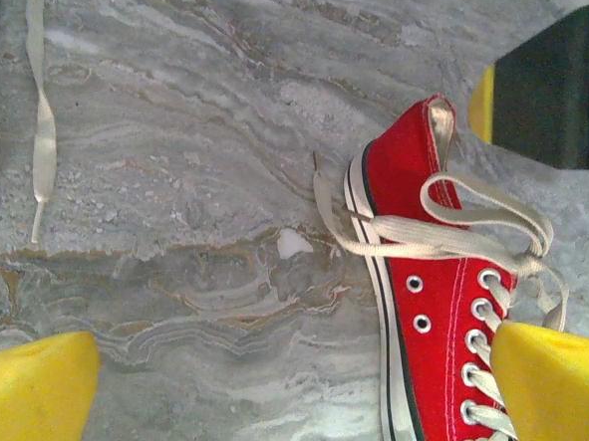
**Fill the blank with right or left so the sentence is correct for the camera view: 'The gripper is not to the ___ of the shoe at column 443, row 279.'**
Right

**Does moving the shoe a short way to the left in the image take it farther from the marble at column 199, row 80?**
No

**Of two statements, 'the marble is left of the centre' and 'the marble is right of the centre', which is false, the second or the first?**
The second

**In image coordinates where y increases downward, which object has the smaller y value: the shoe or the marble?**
The marble

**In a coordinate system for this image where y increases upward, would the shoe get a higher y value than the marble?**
No

